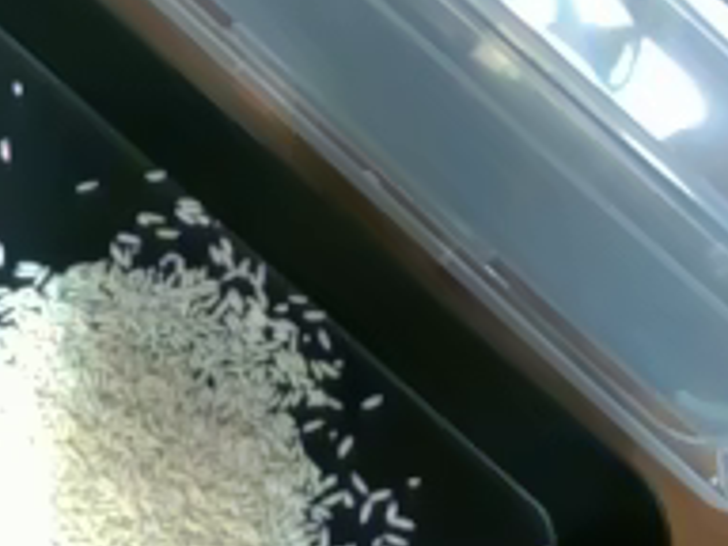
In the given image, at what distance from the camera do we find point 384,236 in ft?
1.25

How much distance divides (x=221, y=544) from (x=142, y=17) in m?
0.16

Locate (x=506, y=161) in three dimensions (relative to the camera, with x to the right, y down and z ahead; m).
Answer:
(0.034, -0.029, 0.340)

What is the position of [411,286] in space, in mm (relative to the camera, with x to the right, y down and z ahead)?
(11, 4, 363)

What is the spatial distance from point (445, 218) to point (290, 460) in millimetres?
87

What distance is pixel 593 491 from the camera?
36.6 centimetres

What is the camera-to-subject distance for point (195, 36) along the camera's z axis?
14.75 inches

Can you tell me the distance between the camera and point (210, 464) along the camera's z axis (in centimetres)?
34.6

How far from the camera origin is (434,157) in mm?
366

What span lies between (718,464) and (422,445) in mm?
92

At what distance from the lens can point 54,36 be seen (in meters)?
0.35

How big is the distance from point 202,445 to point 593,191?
0.12 m

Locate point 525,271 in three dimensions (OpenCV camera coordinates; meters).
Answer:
(0.044, -0.001, 0.383)

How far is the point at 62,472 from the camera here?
13.01 inches

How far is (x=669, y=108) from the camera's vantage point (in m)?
0.43

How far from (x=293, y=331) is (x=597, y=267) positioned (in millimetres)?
84

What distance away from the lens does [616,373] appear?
15.43 inches

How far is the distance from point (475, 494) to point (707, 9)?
6.94 inches
